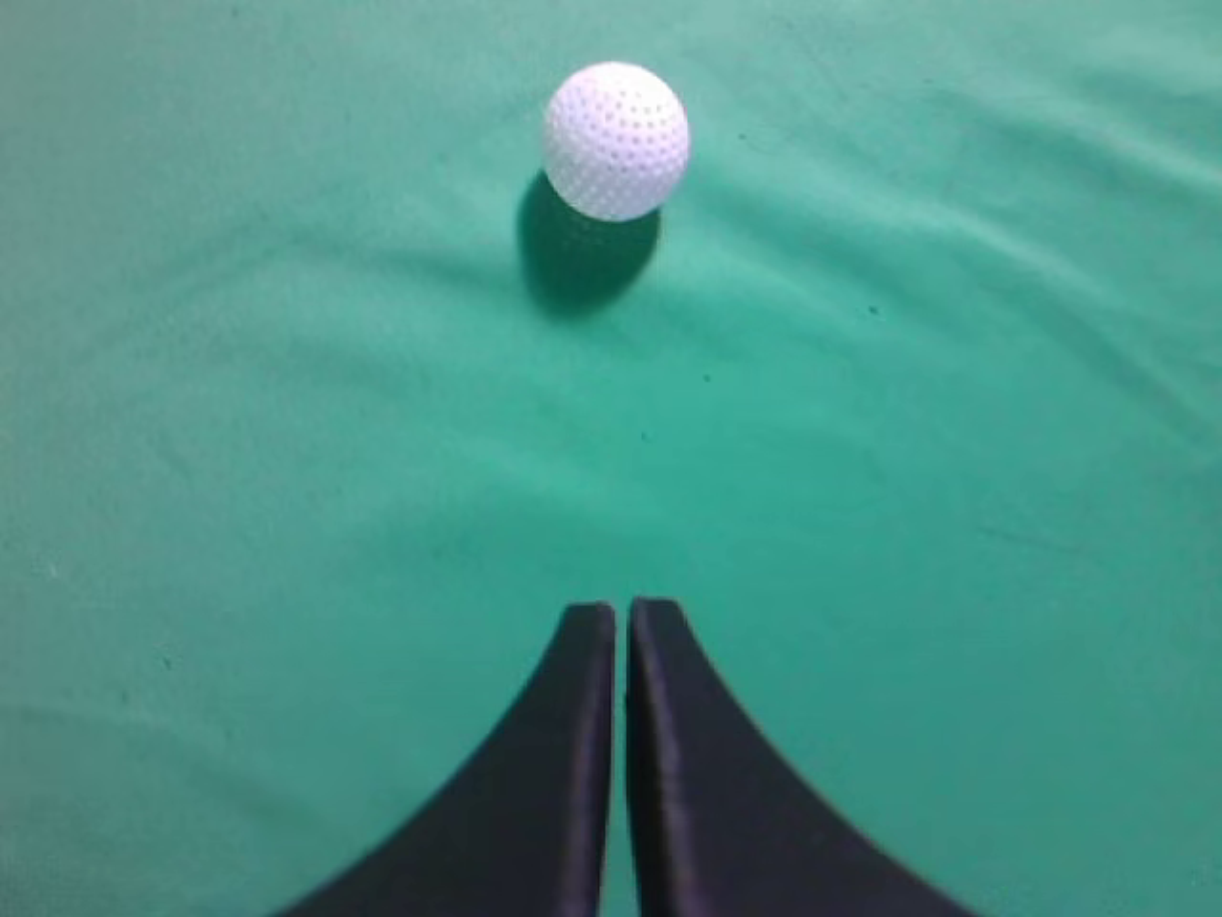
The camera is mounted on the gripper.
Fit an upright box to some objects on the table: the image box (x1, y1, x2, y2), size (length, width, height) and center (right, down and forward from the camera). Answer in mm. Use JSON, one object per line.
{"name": "white golf ball", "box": [544, 61, 689, 222], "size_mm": [36, 36, 38], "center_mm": [1, -81, 252]}

